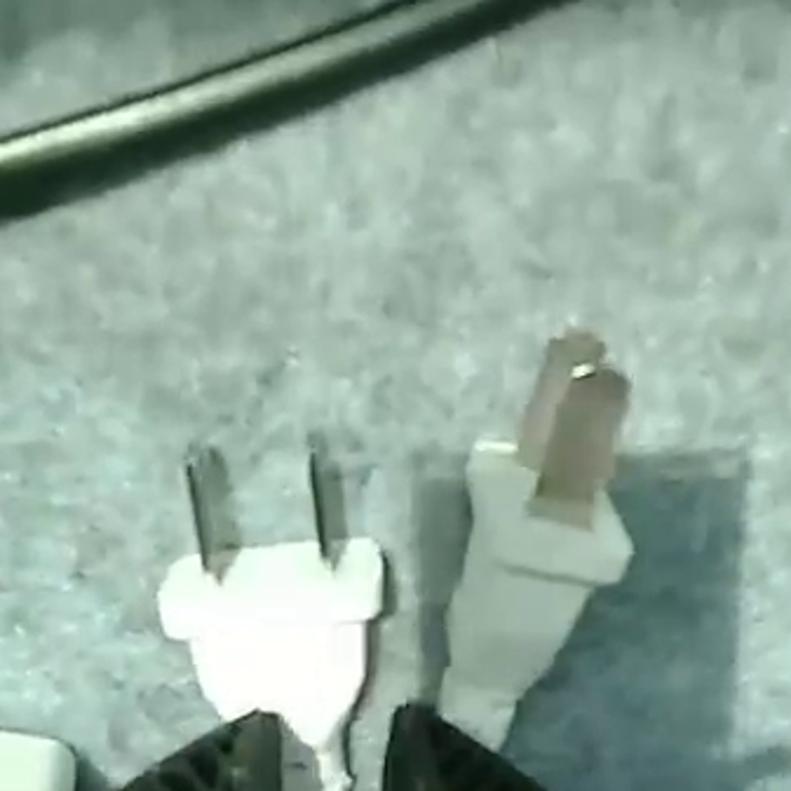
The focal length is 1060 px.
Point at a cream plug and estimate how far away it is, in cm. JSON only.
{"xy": [536, 543], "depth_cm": 11.4}
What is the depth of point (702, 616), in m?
0.130
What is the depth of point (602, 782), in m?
0.138
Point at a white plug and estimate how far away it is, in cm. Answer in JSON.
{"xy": [280, 625], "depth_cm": 12.3}
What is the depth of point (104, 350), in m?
0.117
